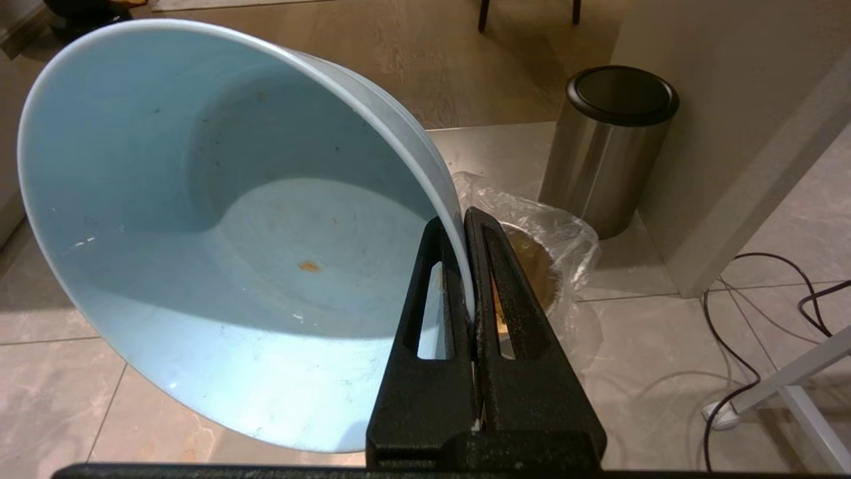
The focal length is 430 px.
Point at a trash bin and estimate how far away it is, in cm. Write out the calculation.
Location: (621, 104)
Edges: (556, 127), (651, 167)
Size in pixels = sqrt((651 - 556)^2 + (167 - 127)^2) = 103 px
True size: about 19.7 cm
Depth = focal length * true size / size in pixels = 430 * 19.7 / 103 = 82.2 cm
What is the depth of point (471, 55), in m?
1.560
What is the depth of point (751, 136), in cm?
65.6
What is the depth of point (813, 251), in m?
0.924
